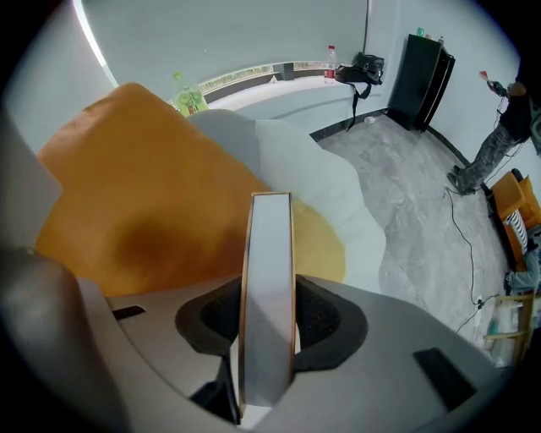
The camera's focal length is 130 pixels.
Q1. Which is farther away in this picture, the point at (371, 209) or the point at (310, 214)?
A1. The point at (371, 209).

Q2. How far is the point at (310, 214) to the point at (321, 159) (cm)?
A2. About 18.5 centimetres.

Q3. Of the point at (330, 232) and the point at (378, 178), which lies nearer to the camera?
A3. The point at (330, 232).

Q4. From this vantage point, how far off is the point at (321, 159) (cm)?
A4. About 38.0 centimetres.

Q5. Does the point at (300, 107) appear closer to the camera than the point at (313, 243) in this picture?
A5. No.

